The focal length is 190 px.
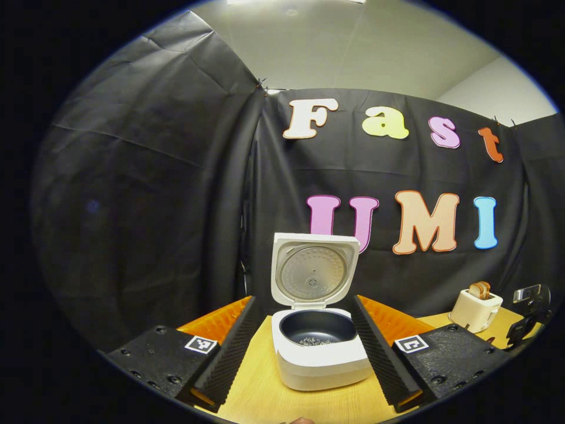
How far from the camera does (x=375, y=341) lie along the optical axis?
0.073 metres

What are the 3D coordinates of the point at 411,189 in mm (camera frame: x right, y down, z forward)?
(584, -122, 706)

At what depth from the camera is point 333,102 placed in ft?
2.887

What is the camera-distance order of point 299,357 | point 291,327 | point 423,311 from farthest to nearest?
point 423,311 > point 291,327 > point 299,357

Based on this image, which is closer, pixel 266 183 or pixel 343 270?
pixel 343 270

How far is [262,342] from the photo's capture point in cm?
47.8

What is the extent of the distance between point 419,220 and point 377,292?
1.380ft

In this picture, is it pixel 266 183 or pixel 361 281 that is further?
pixel 266 183

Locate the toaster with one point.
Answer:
(477, 307)

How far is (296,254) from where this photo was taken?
18.45 inches

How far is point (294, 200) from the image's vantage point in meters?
0.882

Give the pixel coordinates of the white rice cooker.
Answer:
[319, 359]

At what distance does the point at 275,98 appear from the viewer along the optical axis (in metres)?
0.984

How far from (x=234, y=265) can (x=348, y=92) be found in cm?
124.0

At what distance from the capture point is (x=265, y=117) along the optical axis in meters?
0.950

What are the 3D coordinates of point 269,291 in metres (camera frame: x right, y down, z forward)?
(-0.070, 0.433, 0.831)

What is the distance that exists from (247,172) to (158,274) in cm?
65.7

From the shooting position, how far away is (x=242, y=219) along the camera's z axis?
2.867 feet

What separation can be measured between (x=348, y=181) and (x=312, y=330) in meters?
0.702
